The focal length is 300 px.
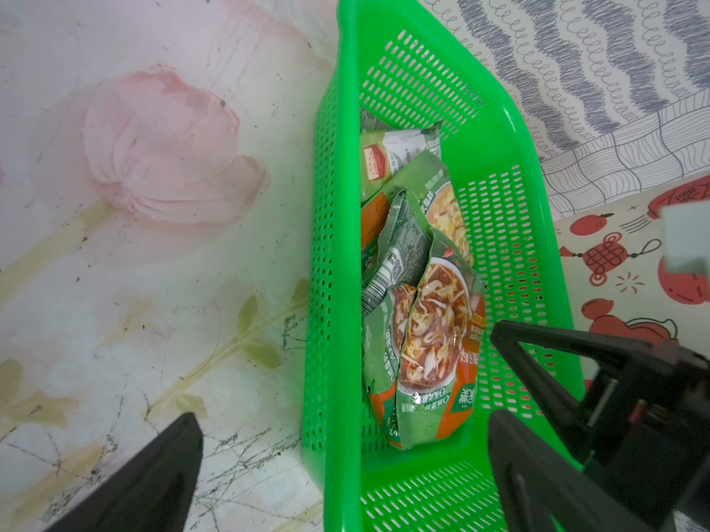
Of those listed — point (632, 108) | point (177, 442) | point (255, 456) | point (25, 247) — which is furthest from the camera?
point (632, 108)

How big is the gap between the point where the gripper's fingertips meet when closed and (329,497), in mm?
40

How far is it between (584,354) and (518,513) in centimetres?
12.0

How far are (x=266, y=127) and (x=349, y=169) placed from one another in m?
0.129

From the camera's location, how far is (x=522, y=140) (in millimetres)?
332

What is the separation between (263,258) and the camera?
217mm

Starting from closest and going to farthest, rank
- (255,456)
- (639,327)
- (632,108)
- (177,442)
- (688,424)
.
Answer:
(177,442) < (688,424) < (255,456) < (639,327) < (632,108)

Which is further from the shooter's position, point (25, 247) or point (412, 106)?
point (412, 106)

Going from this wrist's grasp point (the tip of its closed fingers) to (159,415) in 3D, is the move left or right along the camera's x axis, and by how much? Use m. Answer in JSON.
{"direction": "left", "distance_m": 0.104}

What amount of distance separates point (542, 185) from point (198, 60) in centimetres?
33.9

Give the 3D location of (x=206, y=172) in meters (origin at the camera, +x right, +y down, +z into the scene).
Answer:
(-0.105, -0.061, 0.204)

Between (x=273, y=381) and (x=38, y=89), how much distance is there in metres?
0.209

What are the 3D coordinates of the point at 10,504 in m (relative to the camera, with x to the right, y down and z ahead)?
(-0.148, 0.096, 0.124)

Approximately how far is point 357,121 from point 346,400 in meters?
0.133

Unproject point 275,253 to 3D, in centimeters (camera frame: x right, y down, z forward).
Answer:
(-6.1, -0.9, 22.4)

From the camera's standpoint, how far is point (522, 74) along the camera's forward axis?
0.462m

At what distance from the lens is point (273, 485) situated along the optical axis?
19.1 centimetres

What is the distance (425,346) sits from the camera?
0.230 metres

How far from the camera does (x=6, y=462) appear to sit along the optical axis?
0.126 m

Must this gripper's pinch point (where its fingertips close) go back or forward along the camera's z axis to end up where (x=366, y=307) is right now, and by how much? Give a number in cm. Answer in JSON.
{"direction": "forward", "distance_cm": 9.6}

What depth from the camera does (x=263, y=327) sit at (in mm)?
207

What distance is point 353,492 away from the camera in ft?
0.387

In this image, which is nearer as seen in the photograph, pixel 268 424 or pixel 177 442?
pixel 177 442

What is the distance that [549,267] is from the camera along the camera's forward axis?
297 millimetres

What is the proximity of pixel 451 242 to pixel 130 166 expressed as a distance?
9.01 inches

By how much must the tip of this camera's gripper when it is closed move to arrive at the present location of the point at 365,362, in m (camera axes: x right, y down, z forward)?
(0.009, 0.007, 0.087)
